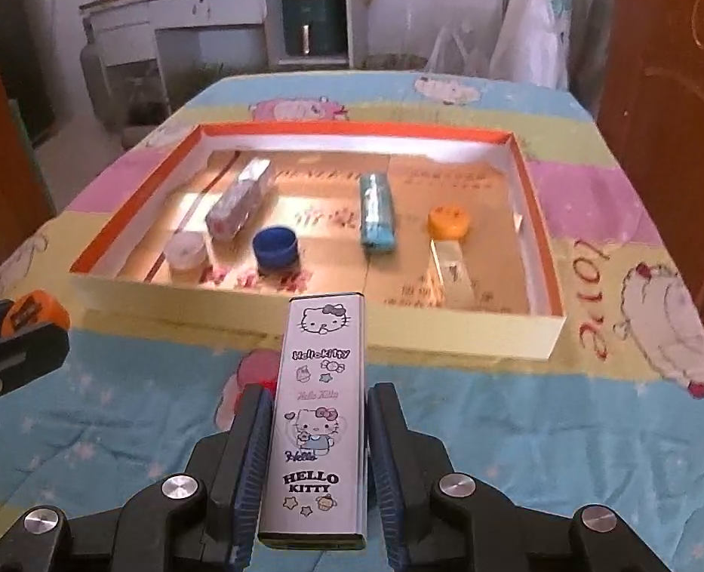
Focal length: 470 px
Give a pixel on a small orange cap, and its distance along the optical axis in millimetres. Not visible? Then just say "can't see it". <449, 222>, 312 mm
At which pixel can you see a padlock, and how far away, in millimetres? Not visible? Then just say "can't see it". can't see it
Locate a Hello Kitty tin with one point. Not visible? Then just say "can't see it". <318, 417>
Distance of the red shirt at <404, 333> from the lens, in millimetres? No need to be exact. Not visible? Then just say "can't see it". can't see it
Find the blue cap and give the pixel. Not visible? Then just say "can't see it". <275, 245>
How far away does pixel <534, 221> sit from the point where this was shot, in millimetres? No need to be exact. about 296 mm
